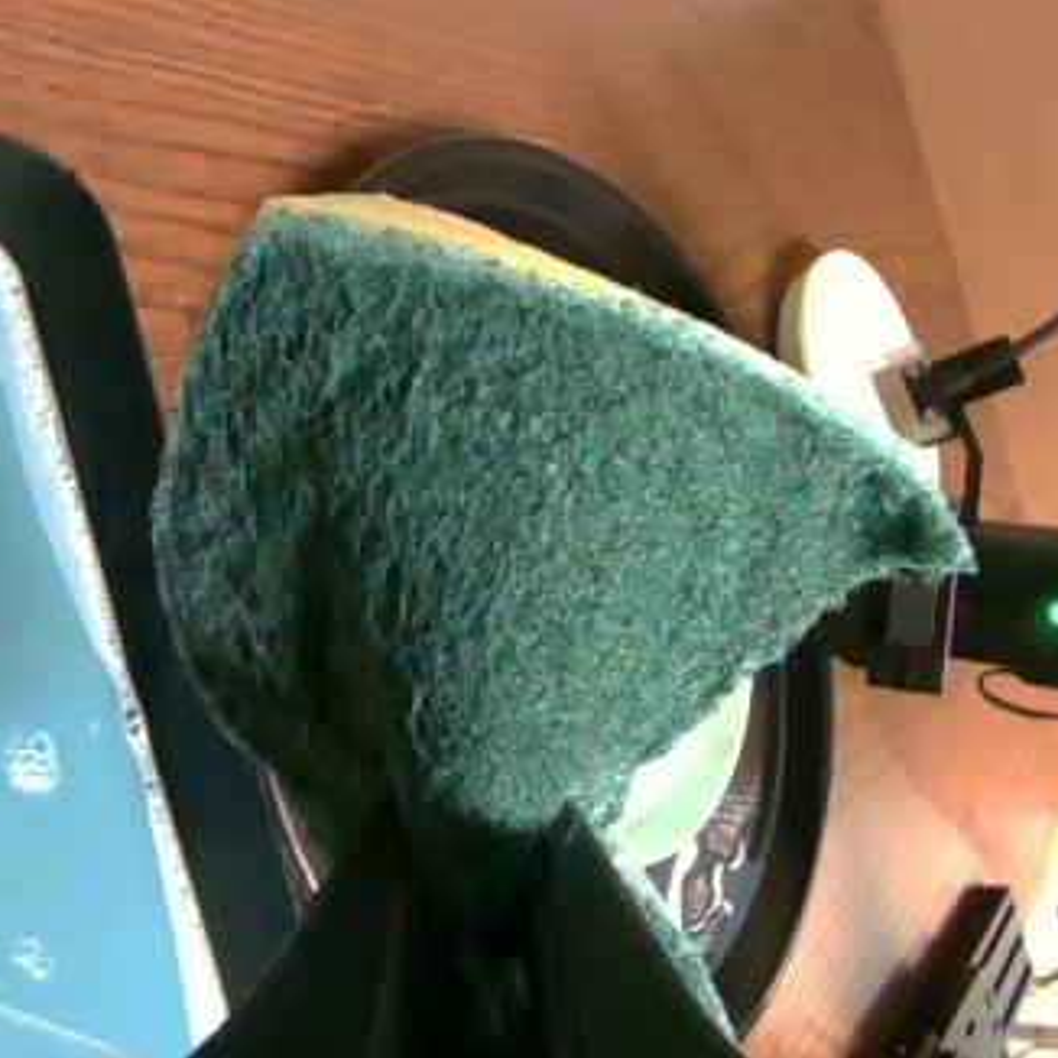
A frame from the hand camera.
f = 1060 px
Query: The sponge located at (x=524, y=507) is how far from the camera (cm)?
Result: 8.5 cm
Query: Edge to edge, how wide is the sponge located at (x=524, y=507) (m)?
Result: 0.056 m
